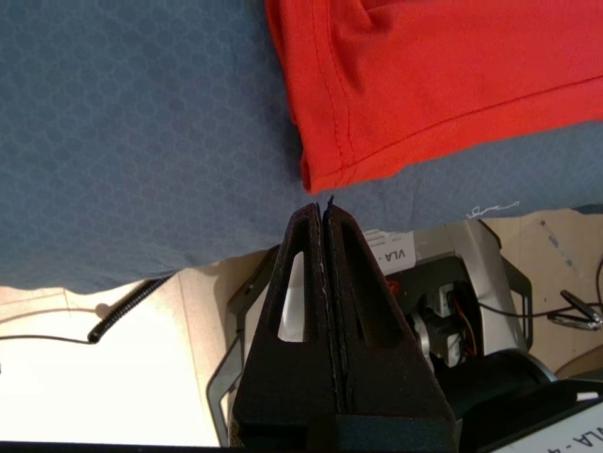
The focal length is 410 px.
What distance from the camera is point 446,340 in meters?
0.766

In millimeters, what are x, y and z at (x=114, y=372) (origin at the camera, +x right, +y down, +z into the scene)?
(-360, 281, 767)

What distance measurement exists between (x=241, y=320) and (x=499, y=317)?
42.8 centimetres

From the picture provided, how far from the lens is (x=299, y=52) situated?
163mm

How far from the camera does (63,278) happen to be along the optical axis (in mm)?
226

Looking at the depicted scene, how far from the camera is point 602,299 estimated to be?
1.149 m

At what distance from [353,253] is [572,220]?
115.1 cm

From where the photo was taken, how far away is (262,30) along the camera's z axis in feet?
0.579

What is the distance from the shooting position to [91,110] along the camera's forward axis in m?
0.166

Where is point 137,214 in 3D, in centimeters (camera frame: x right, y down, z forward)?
(-8.0, -0.6, 19.7)

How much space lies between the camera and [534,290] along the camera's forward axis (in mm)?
1061

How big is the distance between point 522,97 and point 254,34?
0.140m

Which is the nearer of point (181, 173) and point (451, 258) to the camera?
point (181, 173)

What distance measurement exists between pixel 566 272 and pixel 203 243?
1137 millimetres

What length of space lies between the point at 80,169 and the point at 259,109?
3.29 inches

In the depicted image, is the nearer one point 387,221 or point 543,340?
point 387,221

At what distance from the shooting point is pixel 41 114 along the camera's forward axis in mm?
162

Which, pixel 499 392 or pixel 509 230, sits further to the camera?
pixel 509 230

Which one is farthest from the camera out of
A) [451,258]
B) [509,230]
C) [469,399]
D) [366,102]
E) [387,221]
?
[509,230]

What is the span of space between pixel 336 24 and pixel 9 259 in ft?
0.630

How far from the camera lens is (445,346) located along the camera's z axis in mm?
771

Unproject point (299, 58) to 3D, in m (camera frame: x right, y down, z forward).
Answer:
(-0.001, -0.067, 0.163)

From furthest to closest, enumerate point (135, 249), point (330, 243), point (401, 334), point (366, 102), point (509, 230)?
point (509, 230) > point (135, 249) > point (366, 102) > point (330, 243) > point (401, 334)
